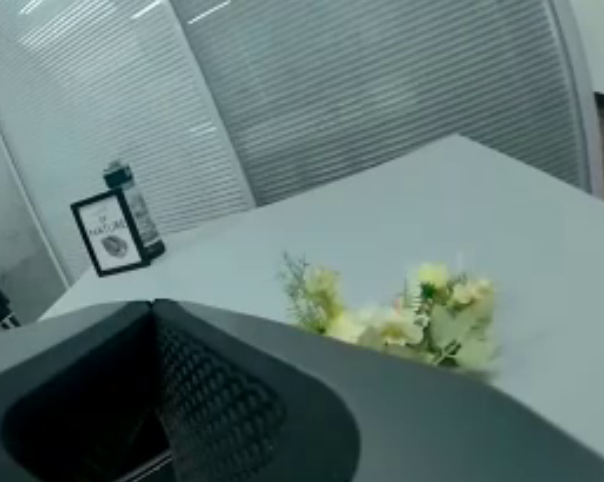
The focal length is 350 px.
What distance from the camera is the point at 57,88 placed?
1091mm

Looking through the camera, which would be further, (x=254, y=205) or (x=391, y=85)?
(x=254, y=205)

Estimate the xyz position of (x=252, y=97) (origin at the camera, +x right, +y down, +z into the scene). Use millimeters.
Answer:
(-136, -443, 1062)

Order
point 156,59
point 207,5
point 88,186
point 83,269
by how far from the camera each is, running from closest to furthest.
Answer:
point 207,5
point 156,59
point 88,186
point 83,269

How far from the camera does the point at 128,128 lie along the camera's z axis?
1.147 m

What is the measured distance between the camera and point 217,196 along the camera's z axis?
4.051 ft

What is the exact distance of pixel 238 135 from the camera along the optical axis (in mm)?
1126

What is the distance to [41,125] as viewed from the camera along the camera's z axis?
1182mm

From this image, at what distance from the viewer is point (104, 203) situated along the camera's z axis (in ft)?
2.455

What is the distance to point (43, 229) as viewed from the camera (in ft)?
4.777

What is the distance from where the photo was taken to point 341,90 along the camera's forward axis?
1.033 meters

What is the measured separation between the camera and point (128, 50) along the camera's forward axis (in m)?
1.000

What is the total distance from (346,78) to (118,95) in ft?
2.625

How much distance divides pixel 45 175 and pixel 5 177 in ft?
1.052

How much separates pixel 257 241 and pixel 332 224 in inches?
6.18

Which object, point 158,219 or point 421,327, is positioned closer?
point 421,327

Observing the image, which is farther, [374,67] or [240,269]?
[374,67]

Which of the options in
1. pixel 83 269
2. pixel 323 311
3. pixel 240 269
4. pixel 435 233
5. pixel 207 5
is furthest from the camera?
pixel 83 269

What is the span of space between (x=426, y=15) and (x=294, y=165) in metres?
0.594

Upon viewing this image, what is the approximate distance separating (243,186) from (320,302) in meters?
0.859

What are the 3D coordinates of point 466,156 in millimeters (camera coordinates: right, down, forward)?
(340, -153, 745)

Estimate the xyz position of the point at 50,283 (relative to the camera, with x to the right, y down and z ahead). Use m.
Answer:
(-1.289, 0.309, 1.627)

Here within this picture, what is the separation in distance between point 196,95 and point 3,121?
1.054 meters
